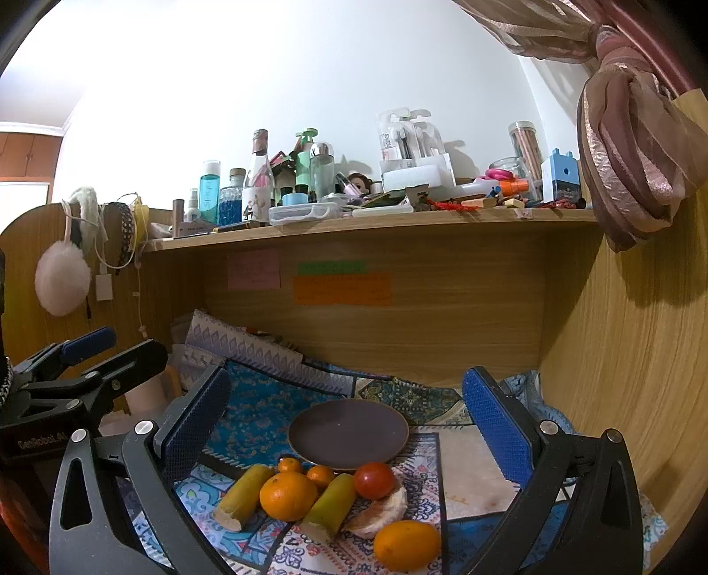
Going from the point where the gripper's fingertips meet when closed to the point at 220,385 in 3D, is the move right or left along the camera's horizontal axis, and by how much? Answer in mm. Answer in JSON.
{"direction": "left", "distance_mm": 48}

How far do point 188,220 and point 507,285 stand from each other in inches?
23.91

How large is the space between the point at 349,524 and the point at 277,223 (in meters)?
0.361

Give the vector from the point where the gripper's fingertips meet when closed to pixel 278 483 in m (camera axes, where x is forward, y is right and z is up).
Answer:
(0.111, -0.075, -0.171)

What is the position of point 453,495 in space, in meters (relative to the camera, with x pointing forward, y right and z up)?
(0.250, 0.132, -0.249)

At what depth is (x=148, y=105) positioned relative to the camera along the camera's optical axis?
2.182 feet

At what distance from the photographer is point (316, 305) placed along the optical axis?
0.564 m

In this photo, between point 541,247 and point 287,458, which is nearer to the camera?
point 287,458

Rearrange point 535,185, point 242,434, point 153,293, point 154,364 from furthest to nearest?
point 153,293
point 242,434
point 535,185
point 154,364

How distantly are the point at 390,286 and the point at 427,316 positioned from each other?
3.63 inches

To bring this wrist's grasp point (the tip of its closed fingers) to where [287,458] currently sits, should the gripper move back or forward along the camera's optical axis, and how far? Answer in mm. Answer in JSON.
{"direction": "forward", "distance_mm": 196}

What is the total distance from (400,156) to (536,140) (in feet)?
0.846

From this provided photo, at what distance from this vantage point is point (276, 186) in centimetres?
50.6

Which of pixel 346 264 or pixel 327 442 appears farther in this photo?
pixel 346 264

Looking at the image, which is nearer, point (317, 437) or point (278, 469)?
point (278, 469)

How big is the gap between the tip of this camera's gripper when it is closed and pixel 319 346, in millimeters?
456

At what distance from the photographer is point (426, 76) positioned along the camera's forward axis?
436 millimetres

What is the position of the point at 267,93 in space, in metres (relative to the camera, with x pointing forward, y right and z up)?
(0.537, -0.200, 0.505)

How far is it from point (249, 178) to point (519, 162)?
0.414 meters

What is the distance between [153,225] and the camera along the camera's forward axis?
0.416m

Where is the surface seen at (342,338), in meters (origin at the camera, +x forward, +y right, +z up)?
(0.558, -0.009, -0.092)

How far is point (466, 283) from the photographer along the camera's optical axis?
0.475 meters

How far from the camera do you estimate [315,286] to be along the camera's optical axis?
0.557m

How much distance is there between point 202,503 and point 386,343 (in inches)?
17.01

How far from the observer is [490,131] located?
42.5 cm

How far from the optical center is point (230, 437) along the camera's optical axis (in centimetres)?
39.5

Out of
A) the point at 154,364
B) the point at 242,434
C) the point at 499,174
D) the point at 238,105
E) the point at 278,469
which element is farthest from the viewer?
the point at 238,105
